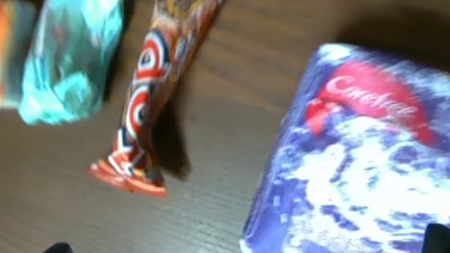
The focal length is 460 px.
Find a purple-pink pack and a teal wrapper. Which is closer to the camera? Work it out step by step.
Purple-pink pack: pixel (411, 151), depth ≈ 20.7 cm
Teal wrapper: pixel (79, 26), depth ≈ 28.6 cm
Compare the depths: 20.7 < 28.6
Answer: purple-pink pack
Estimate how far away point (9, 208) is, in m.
0.336
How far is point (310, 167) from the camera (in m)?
0.221
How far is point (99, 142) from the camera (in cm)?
31.7
